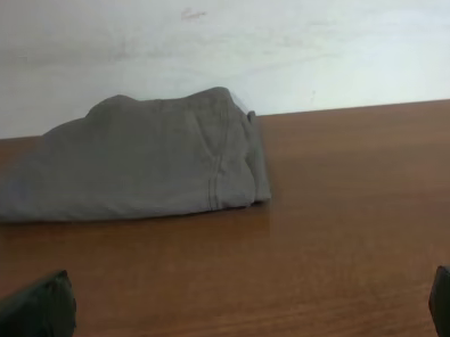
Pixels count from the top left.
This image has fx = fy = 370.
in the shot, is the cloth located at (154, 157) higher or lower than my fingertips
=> higher
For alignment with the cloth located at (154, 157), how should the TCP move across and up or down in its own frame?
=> 0.126m left; 0.130m down
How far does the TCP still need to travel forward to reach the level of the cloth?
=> 0.344m
